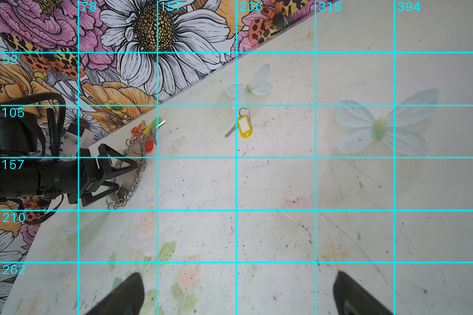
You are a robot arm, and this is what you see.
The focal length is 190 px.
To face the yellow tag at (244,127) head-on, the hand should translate 16 mm right and 0 mm up.
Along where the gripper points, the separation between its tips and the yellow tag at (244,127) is 285 mm.
